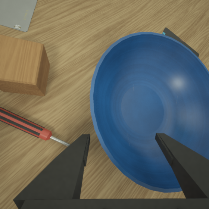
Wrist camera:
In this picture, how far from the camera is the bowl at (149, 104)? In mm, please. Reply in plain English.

168 mm, roughly.

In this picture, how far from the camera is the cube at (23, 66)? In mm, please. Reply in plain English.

97 mm, roughly.

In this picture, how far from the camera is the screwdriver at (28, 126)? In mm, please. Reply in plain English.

115 mm, roughly.

